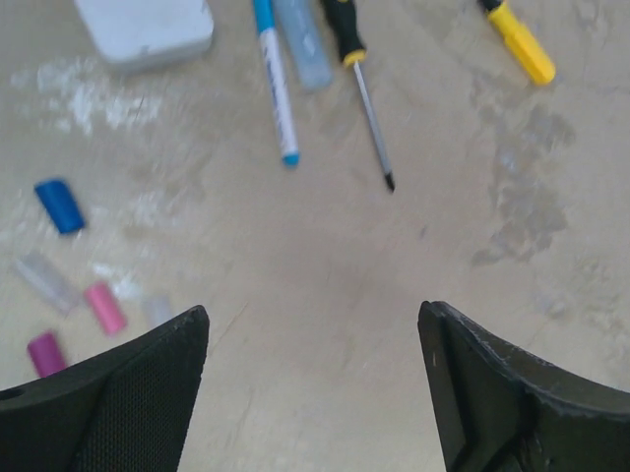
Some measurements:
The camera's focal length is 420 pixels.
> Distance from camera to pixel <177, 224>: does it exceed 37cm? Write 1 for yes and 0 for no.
0
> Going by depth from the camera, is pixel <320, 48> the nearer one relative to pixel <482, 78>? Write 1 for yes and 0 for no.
1
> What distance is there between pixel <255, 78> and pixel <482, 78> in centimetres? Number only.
19.7
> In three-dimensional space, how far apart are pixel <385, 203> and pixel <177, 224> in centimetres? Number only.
15.1
